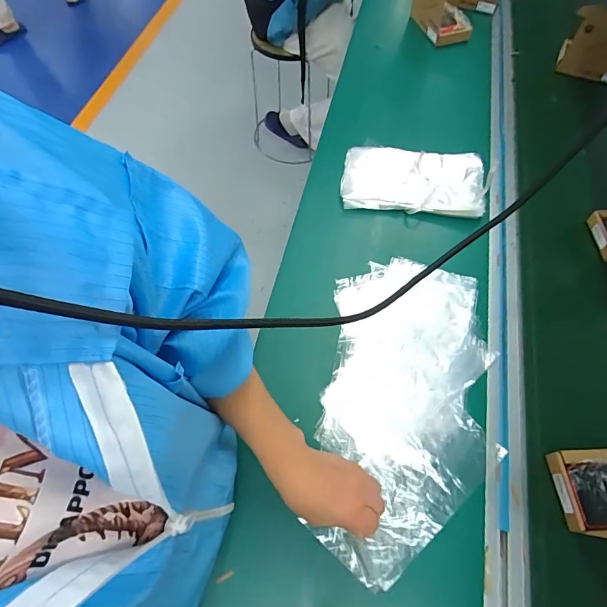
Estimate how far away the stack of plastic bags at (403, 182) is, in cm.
65.6
